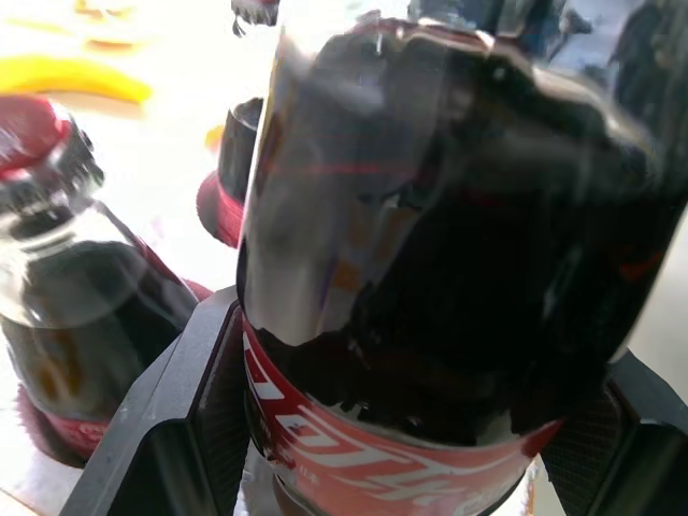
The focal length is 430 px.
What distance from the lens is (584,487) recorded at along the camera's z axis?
0.066 metres

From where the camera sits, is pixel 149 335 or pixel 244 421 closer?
pixel 244 421

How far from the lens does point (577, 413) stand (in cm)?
6.7

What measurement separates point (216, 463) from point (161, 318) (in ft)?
0.197

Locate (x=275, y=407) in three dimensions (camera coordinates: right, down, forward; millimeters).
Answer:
(-10, 22, 63)

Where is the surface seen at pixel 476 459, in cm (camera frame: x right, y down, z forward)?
(1.8, 2.7, 5.7)

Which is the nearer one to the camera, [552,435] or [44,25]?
[552,435]

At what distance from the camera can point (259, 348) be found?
0.062 metres

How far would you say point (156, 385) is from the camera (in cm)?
6.3

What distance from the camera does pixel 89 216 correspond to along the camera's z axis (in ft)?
0.303

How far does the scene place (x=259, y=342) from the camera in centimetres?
6.2

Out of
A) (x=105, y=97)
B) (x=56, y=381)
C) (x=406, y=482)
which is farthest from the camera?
(x=105, y=97)

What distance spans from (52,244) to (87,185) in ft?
0.049

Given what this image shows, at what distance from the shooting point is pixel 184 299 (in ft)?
0.407

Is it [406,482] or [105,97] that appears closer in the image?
[406,482]

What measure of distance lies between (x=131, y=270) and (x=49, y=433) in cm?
5.5

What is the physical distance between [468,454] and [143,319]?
88 millimetres

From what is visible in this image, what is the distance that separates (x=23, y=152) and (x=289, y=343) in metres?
0.062

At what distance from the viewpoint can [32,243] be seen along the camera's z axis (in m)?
0.085

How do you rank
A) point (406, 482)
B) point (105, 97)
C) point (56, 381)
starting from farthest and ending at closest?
point (105, 97)
point (56, 381)
point (406, 482)

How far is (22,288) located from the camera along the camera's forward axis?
0.089m

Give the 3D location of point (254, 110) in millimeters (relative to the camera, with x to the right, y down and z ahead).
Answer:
(-33, -54, 152)
